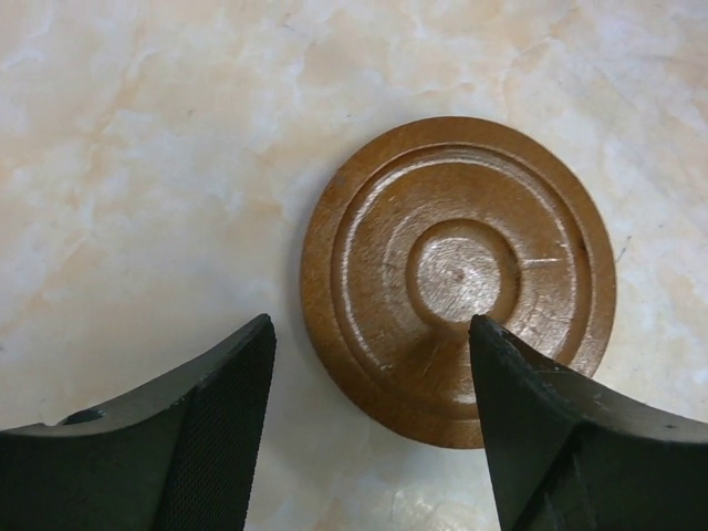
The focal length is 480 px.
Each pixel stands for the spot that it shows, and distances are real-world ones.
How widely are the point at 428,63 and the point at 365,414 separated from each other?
127mm

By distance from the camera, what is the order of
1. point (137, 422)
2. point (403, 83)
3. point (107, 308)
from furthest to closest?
1. point (403, 83)
2. point (107, 308)
3. point (137, 422)

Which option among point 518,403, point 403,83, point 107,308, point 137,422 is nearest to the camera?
point 137,422

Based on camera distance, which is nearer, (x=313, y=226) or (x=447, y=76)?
(x=313, y=226)

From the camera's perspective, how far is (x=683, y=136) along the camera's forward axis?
0.187 meters

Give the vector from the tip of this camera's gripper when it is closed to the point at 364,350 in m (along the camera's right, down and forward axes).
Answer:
(-0.002, 0.008, 0.005)

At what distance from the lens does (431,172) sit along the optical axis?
0.534 ft

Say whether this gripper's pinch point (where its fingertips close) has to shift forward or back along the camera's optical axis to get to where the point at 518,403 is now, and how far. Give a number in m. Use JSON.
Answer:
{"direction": "back", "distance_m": 0.050}

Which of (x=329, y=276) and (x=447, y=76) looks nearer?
(x=329, y=276)

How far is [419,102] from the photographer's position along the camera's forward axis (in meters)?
0.172

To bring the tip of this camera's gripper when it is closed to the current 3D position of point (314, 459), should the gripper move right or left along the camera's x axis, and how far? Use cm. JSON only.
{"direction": "left", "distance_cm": 1.8}

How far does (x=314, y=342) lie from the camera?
0.152 metres

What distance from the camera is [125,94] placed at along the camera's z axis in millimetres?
158

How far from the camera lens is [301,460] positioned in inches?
6.01

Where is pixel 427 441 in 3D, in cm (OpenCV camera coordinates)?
(2.4, 5.7, 15.4)

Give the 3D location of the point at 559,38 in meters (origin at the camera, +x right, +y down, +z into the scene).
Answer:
(0.081, -0.089, 0.183)

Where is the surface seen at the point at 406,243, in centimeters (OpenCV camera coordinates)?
(1.8, -0.7, 16.1)

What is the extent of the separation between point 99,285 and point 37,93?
0.213 ft

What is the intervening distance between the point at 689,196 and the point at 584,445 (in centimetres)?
16.1

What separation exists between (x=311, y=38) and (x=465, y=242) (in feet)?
0.296

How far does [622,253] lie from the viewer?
177 mm

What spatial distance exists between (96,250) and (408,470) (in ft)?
0.401

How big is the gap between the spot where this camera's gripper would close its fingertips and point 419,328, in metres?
0.019

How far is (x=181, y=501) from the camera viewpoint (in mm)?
75

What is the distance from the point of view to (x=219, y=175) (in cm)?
15.9

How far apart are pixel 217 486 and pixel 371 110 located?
0.420 ft
